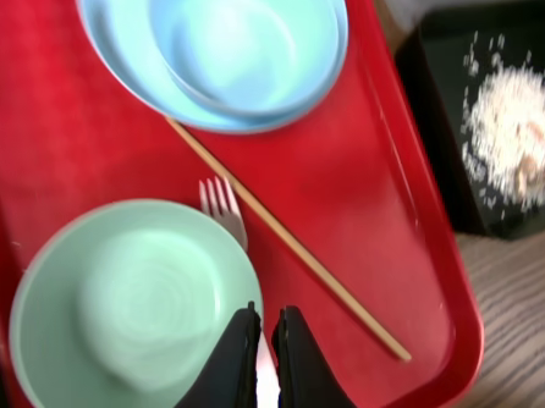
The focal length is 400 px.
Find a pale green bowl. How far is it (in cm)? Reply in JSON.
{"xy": [139, 280], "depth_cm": 24.2}
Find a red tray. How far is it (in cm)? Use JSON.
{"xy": [58, 145], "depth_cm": 24.4}
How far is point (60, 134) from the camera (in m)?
0.245
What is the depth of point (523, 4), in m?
0.349
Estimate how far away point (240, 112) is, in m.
0.241
